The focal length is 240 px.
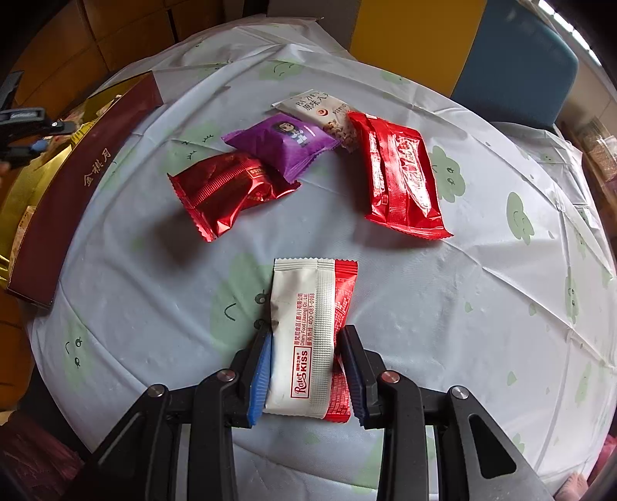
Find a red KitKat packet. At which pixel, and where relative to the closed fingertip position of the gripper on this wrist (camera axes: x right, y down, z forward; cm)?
[402,178], offset (6.3, -9.8, 1.4)

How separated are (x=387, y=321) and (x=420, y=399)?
6.7 cm

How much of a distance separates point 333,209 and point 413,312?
81 mm

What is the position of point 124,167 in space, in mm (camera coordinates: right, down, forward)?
(-174, -97, 161)

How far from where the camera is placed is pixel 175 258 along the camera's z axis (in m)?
0.132

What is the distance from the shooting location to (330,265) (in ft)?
0.406

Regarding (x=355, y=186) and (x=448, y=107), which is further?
(x=448, y=107)

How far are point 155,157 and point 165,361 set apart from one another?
16.8cm

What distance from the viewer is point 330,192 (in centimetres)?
15.3

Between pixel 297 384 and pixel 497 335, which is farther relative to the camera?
pixel 497 335

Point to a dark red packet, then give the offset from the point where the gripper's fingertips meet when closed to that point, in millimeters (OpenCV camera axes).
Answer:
[227,188], offset (-46, -82, -6)

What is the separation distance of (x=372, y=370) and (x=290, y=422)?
0.193ft

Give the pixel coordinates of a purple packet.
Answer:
[282, 142]

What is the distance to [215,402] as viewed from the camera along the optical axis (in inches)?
2.42

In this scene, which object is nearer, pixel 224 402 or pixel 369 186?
pixel 224 402

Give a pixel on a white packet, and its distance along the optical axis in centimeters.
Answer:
(316,108), 16.9 centimeters

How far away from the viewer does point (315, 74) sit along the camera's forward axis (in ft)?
0.672

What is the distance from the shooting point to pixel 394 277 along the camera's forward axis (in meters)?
0.136

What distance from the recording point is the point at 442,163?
0.173 m

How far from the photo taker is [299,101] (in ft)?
0.563

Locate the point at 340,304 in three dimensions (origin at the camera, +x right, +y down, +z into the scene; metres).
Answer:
(0.017, 0.018, 0.117)
